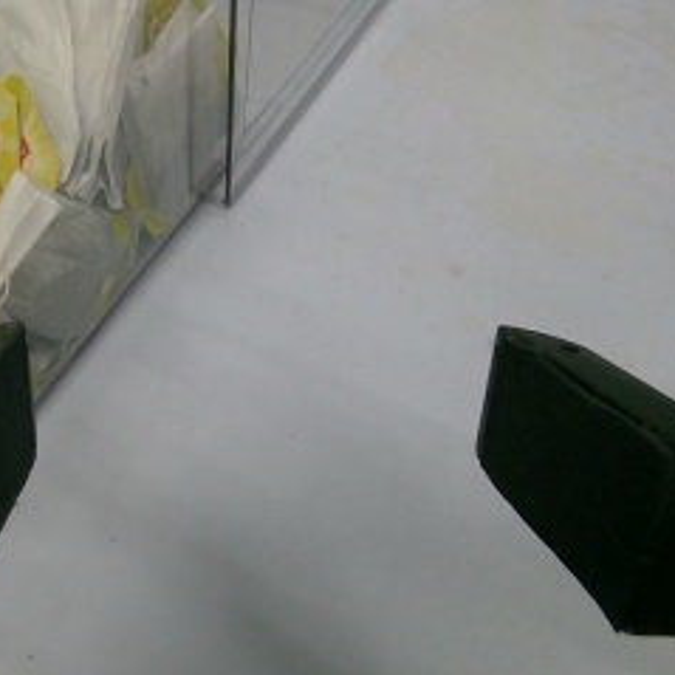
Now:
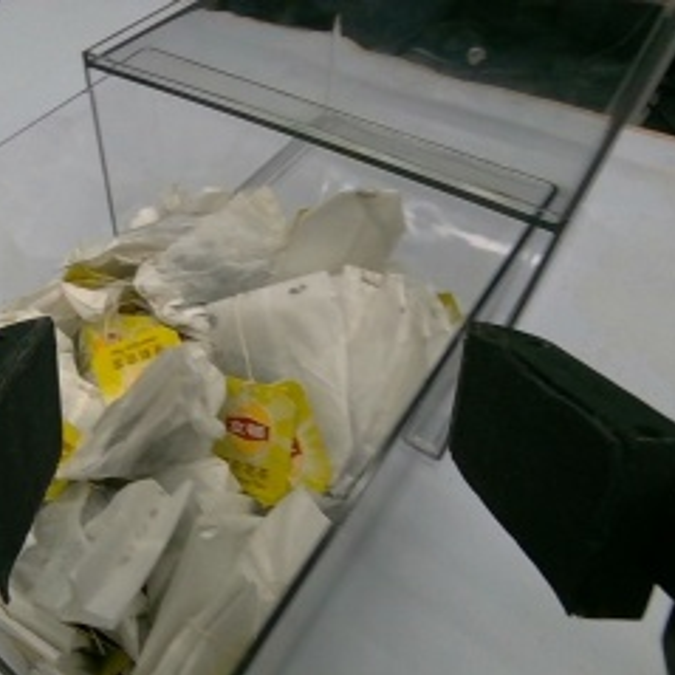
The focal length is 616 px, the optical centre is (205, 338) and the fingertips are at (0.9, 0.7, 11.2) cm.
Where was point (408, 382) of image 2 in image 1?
[133, 57]
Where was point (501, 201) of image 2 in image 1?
out of view
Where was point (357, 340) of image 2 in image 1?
[85, 33]
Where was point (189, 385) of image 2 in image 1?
out of view
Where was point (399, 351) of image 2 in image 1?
[122, 22]
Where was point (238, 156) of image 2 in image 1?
out of view
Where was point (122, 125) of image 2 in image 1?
out of view
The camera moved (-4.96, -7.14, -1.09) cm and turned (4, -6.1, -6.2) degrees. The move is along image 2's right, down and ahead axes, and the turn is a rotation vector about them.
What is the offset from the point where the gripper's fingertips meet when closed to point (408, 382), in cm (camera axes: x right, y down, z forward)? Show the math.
Same point in image 1: (133, 57)
Lens distortion: small
Corrected for the turn = (133, 57) rotated by (-4, 6.1, 6.2) degrees = (227, 106)
Parallax in y = 106 - 382 = -276 px
Pixels from centre = 106 - 338 = -232 px
Depth = (focal length * move down - pixels from centre * move ahead) / parallax = (616 * (-7.14) - (-232) * (-1.09)) / (-276) = (-4398.24 - 252.88) / (-276) = -4651.12 / (-276) = 16.9 cm
Right of the camera = (x - centre x) * depth / focal length = (408 - 205) * 16.9 / 616 = 5.6 cm
Down from the camera = (y - centre y) * depth / focal length = (382 - 338) * 16.9 / 616 = 1.2 cm
Offset = (right, down, depth) - fingertips = (5.6, 1.2, 16.9) - (0.9, 0.7, 11.2) = (4.7, 0.5, 5.7) cm
Between the fingers? no
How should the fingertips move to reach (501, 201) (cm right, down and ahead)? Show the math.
Same point in image 1: out of view, so can't triangulate
Estimated depth ≈ 14.6 cm
Right of the camera = (x - centre x) * depth / focal length = (501 - 205) * 14.6 / 616 = 7.0 cm
Down from the camera = (y - centre y) * depth / focal length = (201 - 338) * 14.6 / 616 = -3.2 cm
Offset = (right, down, depth) - fingertips = (7.0, -3.2, 14.6) - (0.9, 0.7, 11.2) = (6.1, -3.9, 3.4) cm
Between the fingers? no
